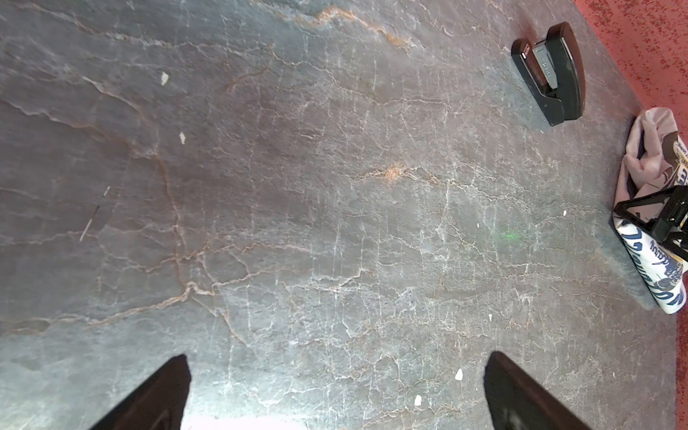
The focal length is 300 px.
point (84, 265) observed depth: 13.1 cm
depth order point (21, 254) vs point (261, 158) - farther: point (261, 158)
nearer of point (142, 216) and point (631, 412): point (142, 216)
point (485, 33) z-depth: 30.2 cm
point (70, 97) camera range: 12.9 cm
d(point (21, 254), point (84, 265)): 2.1 cm
